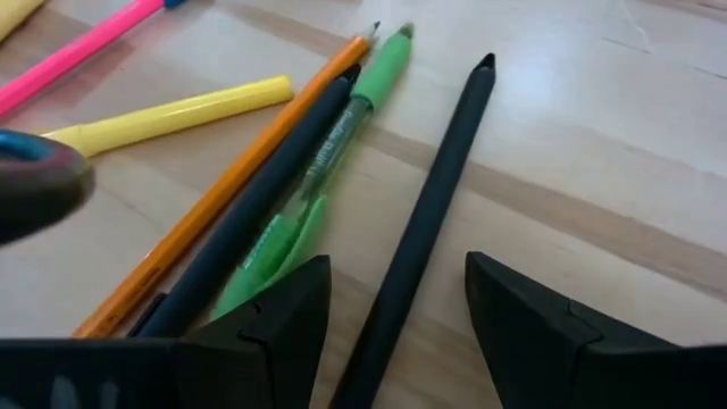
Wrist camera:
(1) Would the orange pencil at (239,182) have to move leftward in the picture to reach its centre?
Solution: no
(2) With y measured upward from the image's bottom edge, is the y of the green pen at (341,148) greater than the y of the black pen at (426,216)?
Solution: yes
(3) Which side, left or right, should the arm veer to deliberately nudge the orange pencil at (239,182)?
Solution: left
